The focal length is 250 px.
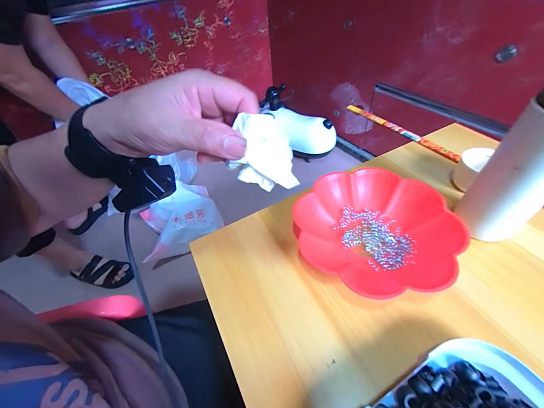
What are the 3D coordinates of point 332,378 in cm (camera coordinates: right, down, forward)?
(6.2, 17.7, 25.2)

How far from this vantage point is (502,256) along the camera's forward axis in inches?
12.70

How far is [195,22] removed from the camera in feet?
4.129

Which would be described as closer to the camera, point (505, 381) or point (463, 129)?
point (505, 381)

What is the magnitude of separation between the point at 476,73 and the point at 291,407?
3.401 feet

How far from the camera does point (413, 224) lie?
350 millimetres

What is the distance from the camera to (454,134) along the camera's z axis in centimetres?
52.1

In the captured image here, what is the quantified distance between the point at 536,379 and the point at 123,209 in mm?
418

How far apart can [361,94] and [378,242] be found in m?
1.396

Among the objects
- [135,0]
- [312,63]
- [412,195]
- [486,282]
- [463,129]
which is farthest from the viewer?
[312,63]

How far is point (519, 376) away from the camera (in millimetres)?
224

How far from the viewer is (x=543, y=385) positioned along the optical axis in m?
0.214

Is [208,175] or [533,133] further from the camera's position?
[208,175]

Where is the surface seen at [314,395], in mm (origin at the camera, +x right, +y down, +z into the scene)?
(42, 189, 244)

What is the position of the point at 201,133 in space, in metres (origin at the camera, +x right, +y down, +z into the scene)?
(-0.050, -0.050, 0.174)

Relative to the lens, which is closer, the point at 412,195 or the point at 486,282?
the point at 486,282

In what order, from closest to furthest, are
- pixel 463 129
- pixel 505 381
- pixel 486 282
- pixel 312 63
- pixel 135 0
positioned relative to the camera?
1. pixel 505 381
2. pixel 486 282
3. pixel 463 129
4. pixel 135 0
5. pixel 312 63

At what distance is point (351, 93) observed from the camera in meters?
1.159

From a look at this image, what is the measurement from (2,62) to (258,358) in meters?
0.801

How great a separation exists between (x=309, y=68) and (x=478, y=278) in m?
1.543

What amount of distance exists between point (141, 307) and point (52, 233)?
653mm

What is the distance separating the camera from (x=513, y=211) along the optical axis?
291mm

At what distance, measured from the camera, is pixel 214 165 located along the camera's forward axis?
4.155 feet
